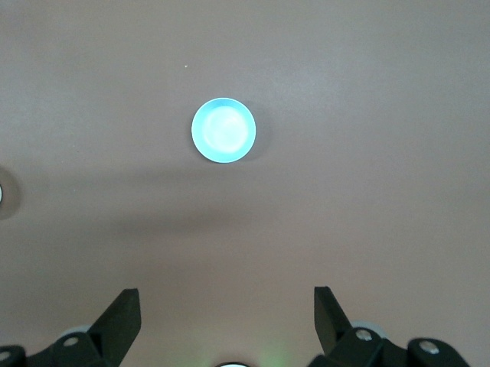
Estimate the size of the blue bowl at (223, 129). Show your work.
Real size ≈ 12.1 cm
Edges: (223, 98), (223, 163)
Size in the image = 163 − 98 = 65 px
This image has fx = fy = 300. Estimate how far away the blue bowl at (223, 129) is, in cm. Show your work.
Depth = focal length × real size / size in the image = 300 × 12.1 / 65 = 55.8 cm
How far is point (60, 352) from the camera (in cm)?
9.8
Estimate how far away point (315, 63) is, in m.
0.561
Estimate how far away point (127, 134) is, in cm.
58.8
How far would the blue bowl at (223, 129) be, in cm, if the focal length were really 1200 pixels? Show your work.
Depth = focal length × real size / size in the image = 1200 × 12.1 / 65 = 223.4 cm
